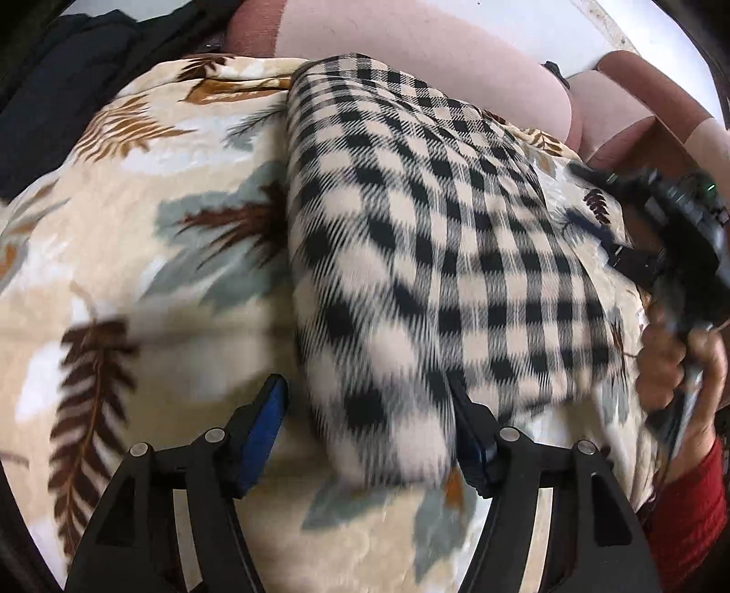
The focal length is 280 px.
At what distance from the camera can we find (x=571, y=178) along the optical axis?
1.352ft

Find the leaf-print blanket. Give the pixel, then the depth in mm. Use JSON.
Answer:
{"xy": [137, 256], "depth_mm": 123}

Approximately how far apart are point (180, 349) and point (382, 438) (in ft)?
0.322

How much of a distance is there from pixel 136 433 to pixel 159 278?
8.0 cm

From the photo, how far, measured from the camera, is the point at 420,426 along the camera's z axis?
0.245 ft

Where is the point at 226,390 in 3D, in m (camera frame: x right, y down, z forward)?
(-0.059, 0.037, 0.108)

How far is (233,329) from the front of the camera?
0.398ft

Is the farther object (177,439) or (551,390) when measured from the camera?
(551,390)

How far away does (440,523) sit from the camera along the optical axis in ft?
0.316

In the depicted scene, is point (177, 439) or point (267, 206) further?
point (267, 206)

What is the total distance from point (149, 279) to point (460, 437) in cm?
16.0

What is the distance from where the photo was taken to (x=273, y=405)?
0.302 ft

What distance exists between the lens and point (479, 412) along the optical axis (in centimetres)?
8.3

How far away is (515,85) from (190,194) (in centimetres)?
57.3

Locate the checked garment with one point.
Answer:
(438, 256)

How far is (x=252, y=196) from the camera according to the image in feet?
0.560

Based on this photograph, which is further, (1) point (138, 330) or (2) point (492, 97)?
(2) point (492, 97)

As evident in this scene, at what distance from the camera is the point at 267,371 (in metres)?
0.117

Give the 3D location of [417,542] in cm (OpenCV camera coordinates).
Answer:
(2.5, 10.5, 9.0)
